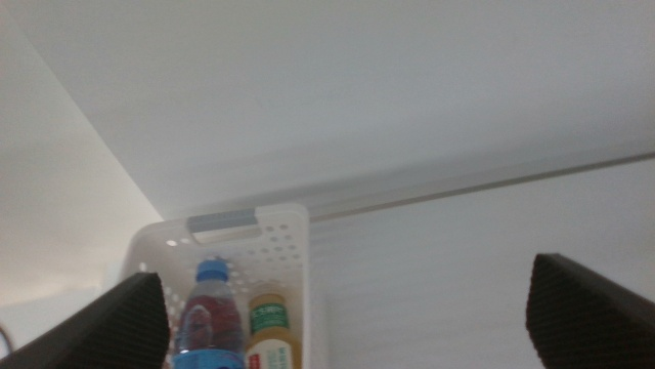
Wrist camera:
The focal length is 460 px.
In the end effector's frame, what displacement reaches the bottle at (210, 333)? Move 10.9 centimeters left, 20.7 centimeters down and 23.9 centimeters forward.
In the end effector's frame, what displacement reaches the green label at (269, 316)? Move 6.5 centimeters left, 23.7 centimeters down and 30.1 centimeters forward.
